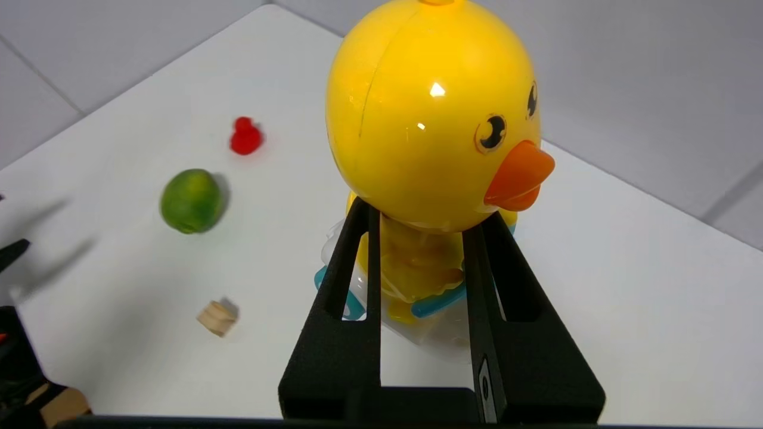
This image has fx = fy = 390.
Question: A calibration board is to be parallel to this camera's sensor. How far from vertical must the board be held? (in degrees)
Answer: 57 degrees

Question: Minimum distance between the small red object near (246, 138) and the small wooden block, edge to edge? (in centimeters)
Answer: 22.6 cm

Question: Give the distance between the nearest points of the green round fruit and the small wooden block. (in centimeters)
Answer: 9.6 cm

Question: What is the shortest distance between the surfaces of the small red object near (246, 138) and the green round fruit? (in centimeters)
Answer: 7.3 cm

